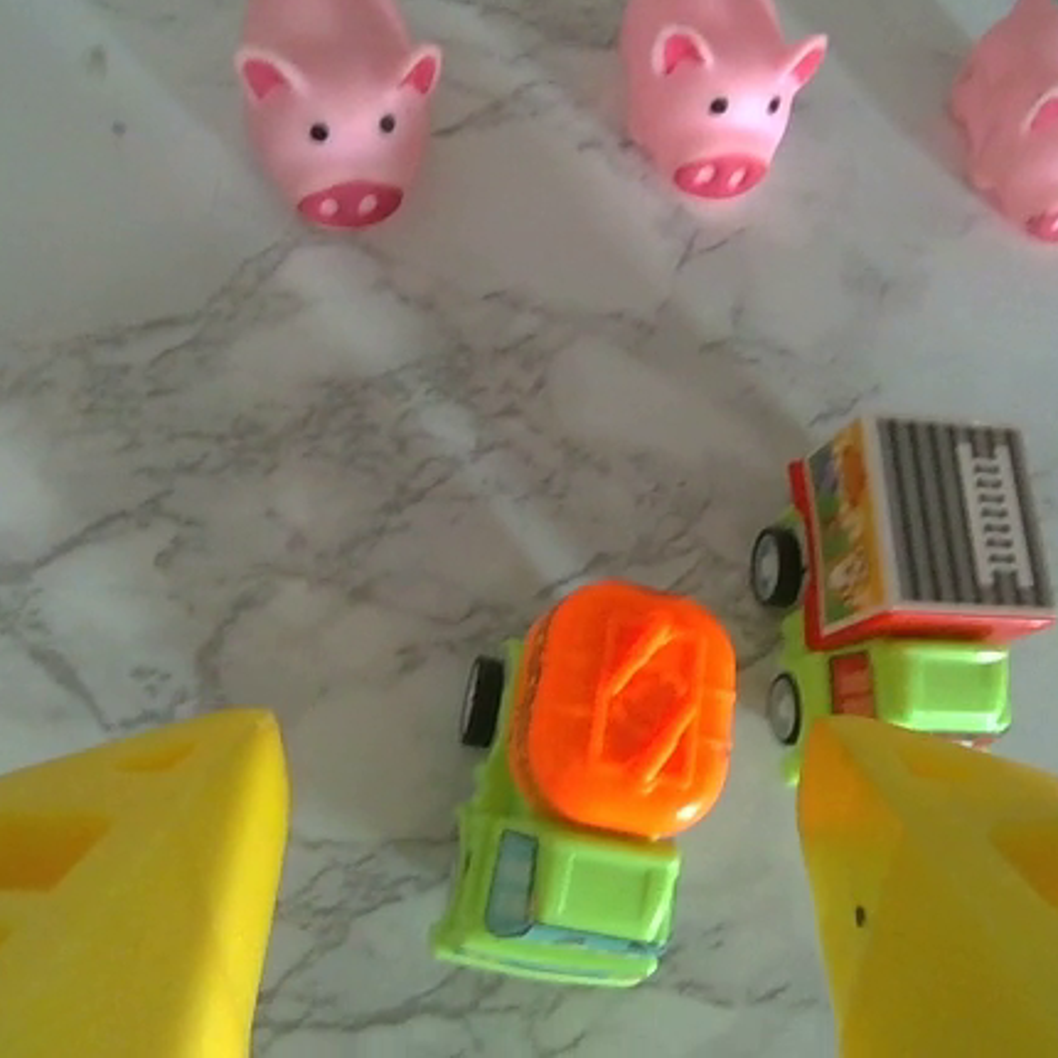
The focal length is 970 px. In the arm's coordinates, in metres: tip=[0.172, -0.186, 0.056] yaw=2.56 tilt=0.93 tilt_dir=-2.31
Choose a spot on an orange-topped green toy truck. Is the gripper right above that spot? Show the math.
Orange-topped green toy truck: at (601, 714)
Spot straight below the gripper: (505, 782)
Error right in the picture ≈ 0.009 m
Error up in the picture ≈ 0.006 m
Picture right, in the arm's axes = (cos(yaw), sin(yaw)) = (cos(2.56), sin(2.56)) = (-0.836, 0.549)
Picture up, in the arm's axes = (-sin(yaw), cos(yaw)) = (-0.549, -0.836)
Move = error right · picture right + error up · picture up = 0.009 · (-0.836, 0.549) + 0.006 · (-0.549, -0.836) = (-0.011, 0.000) m
Goal = tip + move = (0.172, -0.186) + (-0.011, 0.000) = (0.161, -0.186) m
Distance to move = √((-0.011)² + 0.000²) = 0.011 m
Lined up (within 0.02 m)? 0.011 < 0.02, so yes
